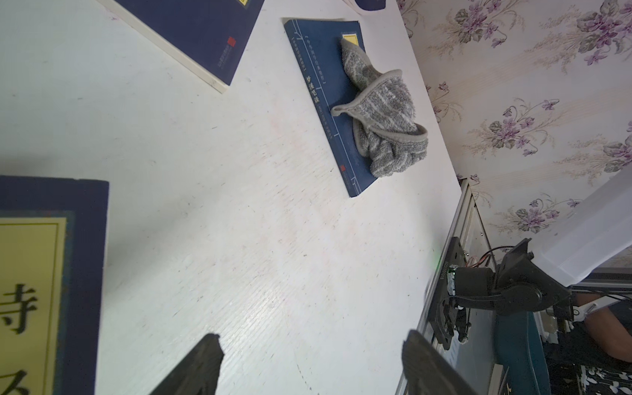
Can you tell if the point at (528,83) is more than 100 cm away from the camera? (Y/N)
N
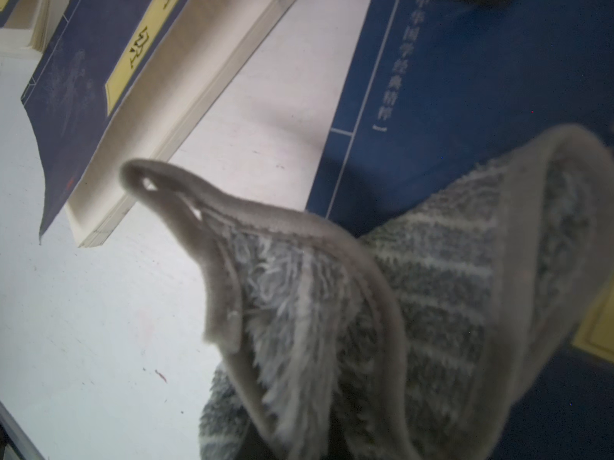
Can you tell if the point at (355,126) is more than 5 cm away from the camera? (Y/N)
Y
